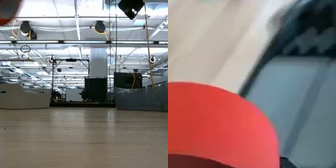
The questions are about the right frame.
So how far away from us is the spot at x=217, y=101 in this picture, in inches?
I'd say 3.2 inches.

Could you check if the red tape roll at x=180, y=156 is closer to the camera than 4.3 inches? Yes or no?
Yes

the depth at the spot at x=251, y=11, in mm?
About 392 millimeters.

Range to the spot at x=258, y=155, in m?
0.078 meters or so.

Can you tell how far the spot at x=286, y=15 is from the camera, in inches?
Depth: 18.5 inches.

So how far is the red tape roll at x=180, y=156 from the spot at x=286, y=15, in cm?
I'd say 42.5 centimeters.

